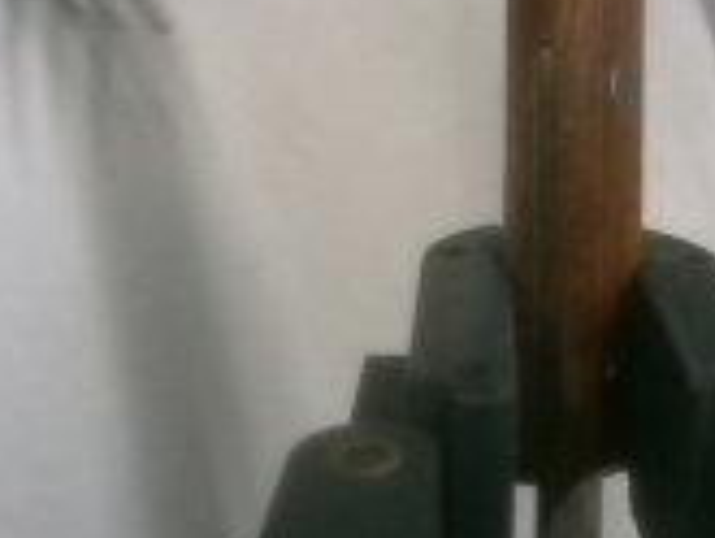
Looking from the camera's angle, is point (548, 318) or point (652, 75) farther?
point (652, 75)

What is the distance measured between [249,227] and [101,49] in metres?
0.04

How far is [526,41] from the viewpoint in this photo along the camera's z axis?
0.09m

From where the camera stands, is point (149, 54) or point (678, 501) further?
point (149, 54)

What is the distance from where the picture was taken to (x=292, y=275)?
0.495ft

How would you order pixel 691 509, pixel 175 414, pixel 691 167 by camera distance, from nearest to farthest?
1. pixel 691 509
2. pixel 175 414
3. pixel 691 167

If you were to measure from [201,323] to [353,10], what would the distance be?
0.07m

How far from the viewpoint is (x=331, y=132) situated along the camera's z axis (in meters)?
0.16

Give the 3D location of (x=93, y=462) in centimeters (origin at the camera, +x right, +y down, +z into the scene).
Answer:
(-3.4, 2.6, 13.1)

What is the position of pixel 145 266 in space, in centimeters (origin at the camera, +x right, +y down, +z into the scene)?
(-3.0, 0.0, 14.1)

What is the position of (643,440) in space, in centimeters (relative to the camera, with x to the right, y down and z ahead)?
(2.6, 1.5, 8.3)

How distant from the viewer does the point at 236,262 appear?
0.15 metres

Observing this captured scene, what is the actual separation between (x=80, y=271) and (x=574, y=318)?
0.254ft

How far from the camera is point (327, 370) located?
0.487ft

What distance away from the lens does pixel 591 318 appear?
0.285 ft

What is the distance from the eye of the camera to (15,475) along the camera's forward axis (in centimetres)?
12.7

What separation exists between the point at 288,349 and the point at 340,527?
0.283 feet

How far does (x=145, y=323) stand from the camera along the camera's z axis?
13.9cm

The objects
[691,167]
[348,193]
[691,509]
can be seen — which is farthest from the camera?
[691,167]

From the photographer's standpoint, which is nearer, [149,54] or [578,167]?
[578,167]

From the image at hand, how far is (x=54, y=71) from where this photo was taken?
144mm

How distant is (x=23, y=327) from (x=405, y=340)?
5.7 centimetres

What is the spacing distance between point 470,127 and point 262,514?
79mm
